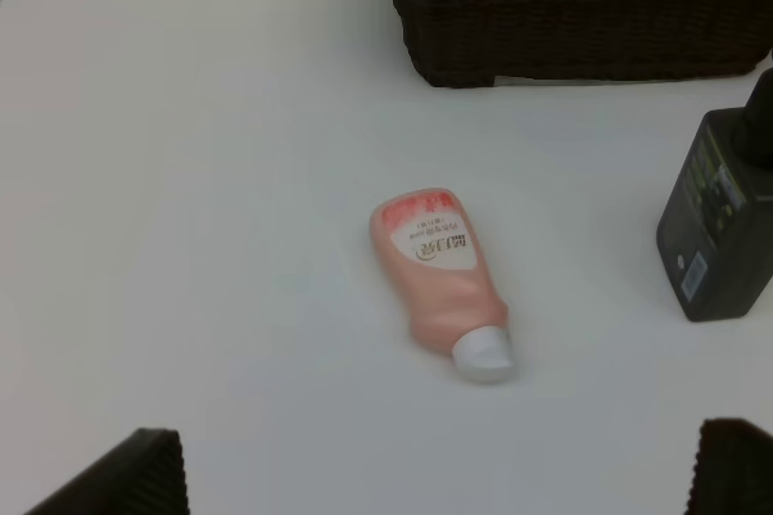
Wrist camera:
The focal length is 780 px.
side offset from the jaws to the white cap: right 3 centimeters
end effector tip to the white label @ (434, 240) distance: 29 centimeters
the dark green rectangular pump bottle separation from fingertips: 27 centimeters
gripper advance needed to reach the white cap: 23 centimeters
